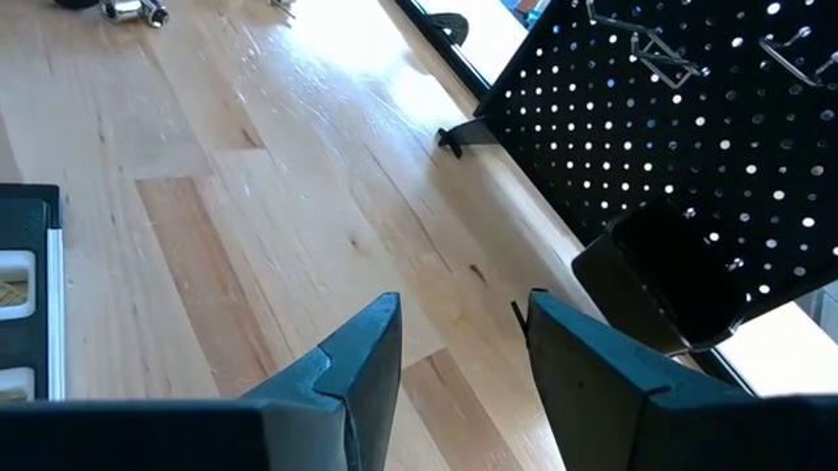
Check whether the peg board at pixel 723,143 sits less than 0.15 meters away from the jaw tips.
No.
